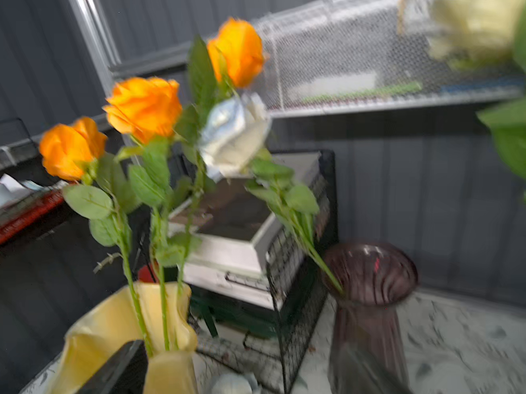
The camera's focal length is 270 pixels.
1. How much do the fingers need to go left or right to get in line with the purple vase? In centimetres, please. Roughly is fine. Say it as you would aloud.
Fifteen centimetres to the right
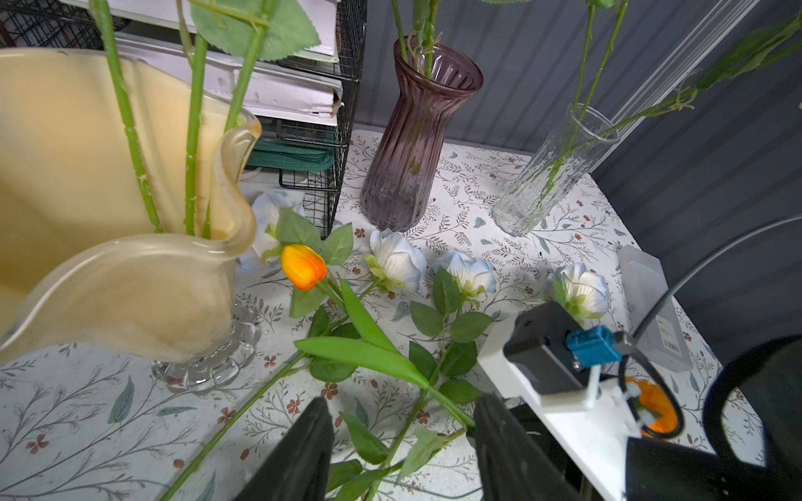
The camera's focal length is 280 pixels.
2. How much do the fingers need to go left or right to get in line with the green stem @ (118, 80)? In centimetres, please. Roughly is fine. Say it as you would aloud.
Thirteen centimetres to the left
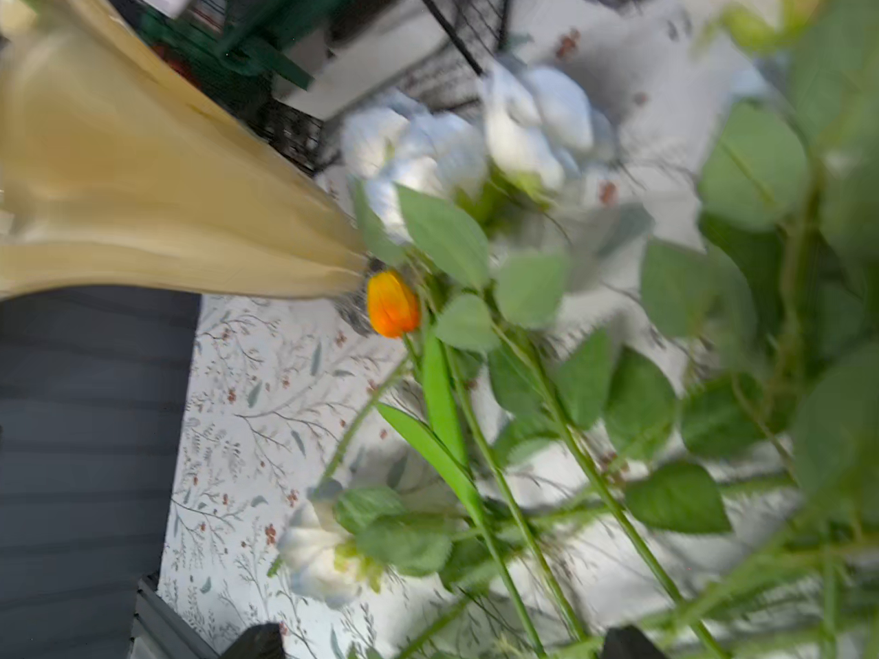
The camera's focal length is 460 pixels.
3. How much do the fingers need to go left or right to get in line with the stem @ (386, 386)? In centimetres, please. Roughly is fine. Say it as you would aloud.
Five centimetres to the left
